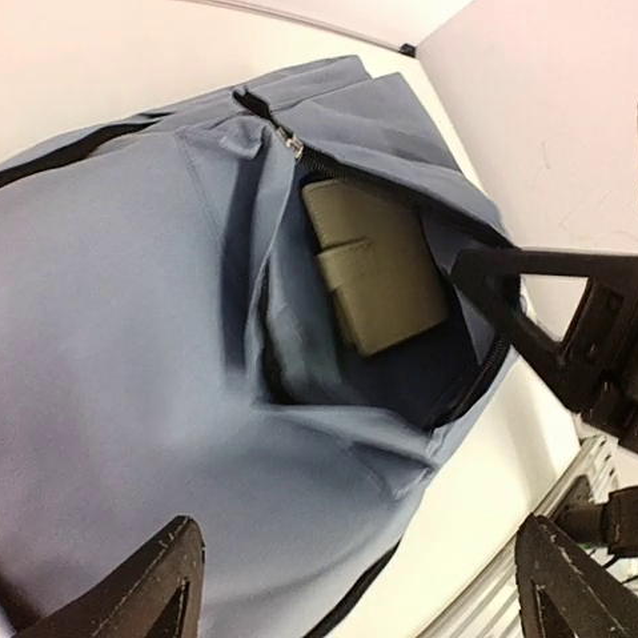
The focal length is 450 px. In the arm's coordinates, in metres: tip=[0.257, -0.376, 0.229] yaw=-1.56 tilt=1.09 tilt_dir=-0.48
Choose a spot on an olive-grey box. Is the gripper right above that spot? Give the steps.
Olive-grey box: pixel (374, 273)
Going straight down, the gripper lands at: (180, 516)
Gap right in the image ~ 0.064 m
Gap up in the image ~ 0.123 m
Image right, in the arm's axes = (cos(yaw), sin(yaw)) = (cos(-1.56), sin(-1.56)) = (0.011, -1.000)
Image up, in the arm's axes = (-sin(yaw), cos(yaw)) = (1.000, 0.011)
Move = gap right * image right + gap up * image up = 0.064 * (0.011, -1.000) + 0.123 * (1.000, 0.011) = (0.124, -0.063) m
Target = tip + move = (0.257, -0.376) + (0.124, -0.063) = (0.381, -0.439) m
Length of the move = sqrt(0.124**2 + (-0.063)**2) = 0.139 m
Lined up (within 0.02 m)? 0.139 >= 0.02, so no
